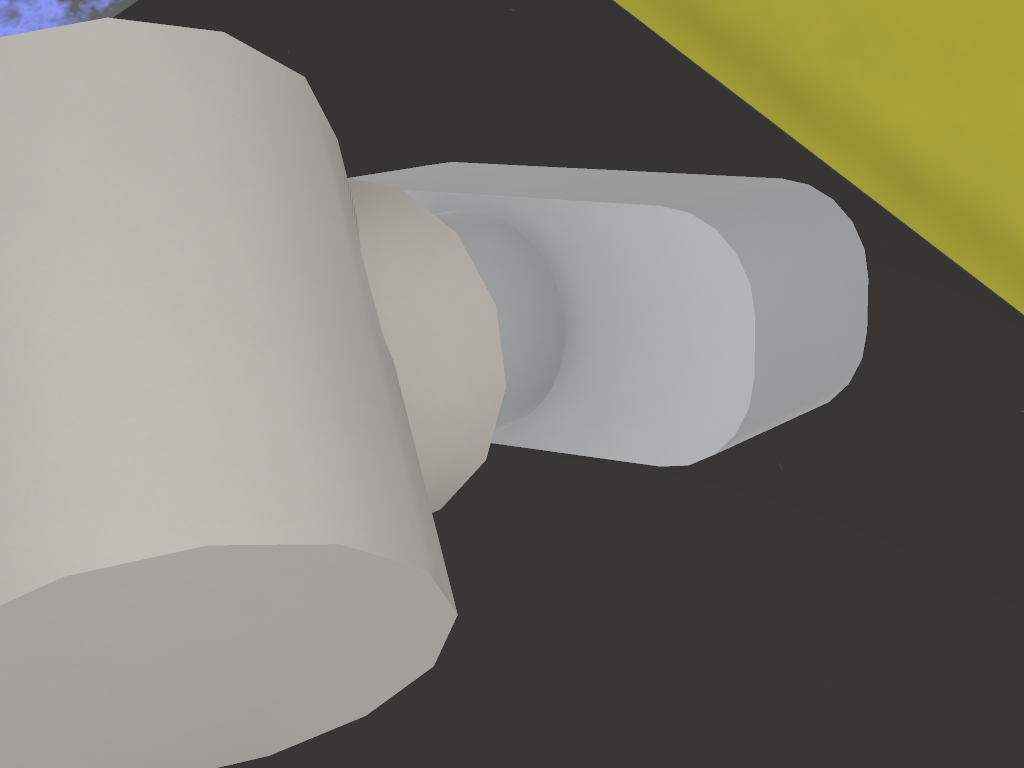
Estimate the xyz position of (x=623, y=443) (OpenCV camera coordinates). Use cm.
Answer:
(2.5, 1.4, 45.6)

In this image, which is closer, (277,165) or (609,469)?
(277,165)

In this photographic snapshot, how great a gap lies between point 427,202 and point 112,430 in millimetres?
169

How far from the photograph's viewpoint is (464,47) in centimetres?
112.1

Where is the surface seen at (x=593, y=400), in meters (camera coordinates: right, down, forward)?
(0.019, 0.004, 0.458)

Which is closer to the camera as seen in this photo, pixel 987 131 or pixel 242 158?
pixel 242 158

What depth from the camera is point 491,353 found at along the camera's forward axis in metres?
0.409

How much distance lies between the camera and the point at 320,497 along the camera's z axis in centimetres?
32.3

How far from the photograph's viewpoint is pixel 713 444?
443 millimetres

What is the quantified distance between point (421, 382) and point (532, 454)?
60.6 centimetres

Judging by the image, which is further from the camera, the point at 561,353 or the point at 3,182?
the point at 561,353

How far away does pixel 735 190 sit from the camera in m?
0.468

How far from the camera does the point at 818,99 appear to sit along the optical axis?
1111 millimetres

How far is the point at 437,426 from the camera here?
0.396 meters

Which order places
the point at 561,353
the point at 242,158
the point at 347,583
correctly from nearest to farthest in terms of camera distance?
1. the point at 347,583
2. the point at 242,158
3. the point at 561,353

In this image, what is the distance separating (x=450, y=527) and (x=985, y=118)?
342 millimetres

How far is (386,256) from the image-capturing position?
0.392m

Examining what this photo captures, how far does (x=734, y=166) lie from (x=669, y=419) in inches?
25.74

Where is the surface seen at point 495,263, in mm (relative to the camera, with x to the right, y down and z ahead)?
(-4, -27, 440)

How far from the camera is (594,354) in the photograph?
0.456m

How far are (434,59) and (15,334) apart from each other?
80.8cm

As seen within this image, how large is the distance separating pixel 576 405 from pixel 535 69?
26.70 inches

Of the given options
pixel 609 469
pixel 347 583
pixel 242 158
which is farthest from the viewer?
pixel 609 469
